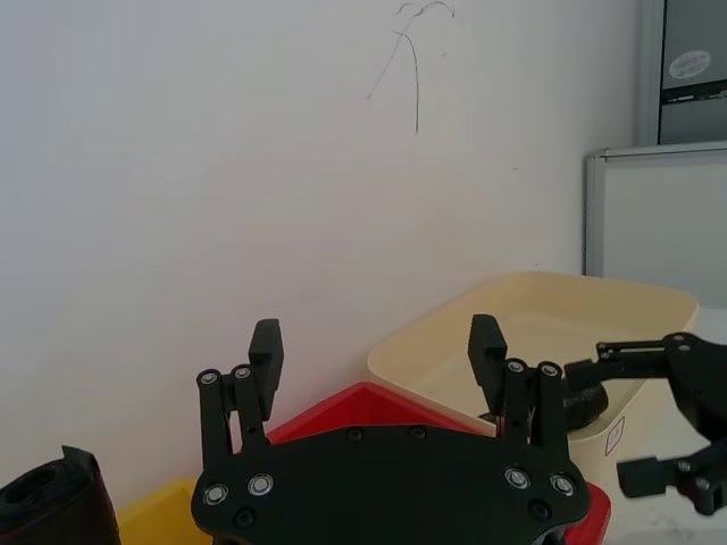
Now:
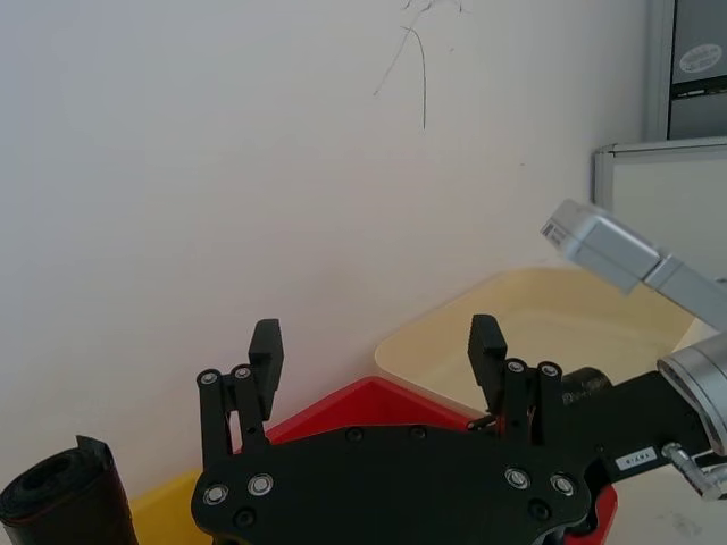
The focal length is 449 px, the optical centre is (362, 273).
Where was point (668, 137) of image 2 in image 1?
[659, 142]
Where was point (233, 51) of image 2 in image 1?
[224, 54]
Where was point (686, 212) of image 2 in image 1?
[677, 217]
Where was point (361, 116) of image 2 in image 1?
[354, 120]
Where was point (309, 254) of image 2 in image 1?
[301, 259]
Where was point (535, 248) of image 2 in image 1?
[528, 252]
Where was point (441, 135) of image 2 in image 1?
[434, 139]
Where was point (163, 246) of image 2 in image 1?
[152, 252]
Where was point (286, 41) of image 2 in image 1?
[278, 44]
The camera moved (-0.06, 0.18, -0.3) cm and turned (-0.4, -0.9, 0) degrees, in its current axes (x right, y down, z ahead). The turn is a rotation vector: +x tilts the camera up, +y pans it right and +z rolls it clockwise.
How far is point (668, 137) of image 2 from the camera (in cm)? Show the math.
Same point in image 1: (659, 142)
Lens distortion: small
Without the rotation = (659, 142) rotated by (0.4, 0.9, 0) degrees = (670, 137)
Parallax in x = 670 - 668 = 2 px, too small to triangulate
Depth by eye ≈ 91.4 cm
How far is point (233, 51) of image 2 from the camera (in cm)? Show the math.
Same point in image 1: (224, 54)
Lens distortion: small
Without the rotation = (224, 54) rotated by (0.4, 0.9, 0) degrees = (231, 51)
Parallax in x = 231 - 233 = -2 px, too small to triangulate
Depth by eye ≈ 34.8 cm
